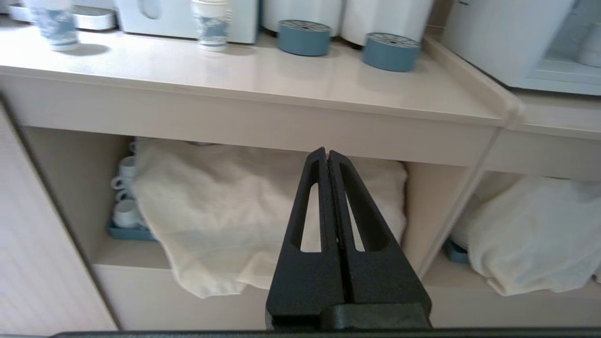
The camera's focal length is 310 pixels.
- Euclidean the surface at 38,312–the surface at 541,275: 142 centimetres
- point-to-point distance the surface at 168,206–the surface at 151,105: 35 centimetres
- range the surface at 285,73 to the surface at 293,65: 6 centimetres
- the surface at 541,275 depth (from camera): 83 centimetres
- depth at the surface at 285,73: 56 centimetres
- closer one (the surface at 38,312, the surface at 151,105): The surface at 151,105
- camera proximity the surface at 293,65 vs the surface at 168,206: The surface at 293,65
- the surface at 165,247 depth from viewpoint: 75 centimetres
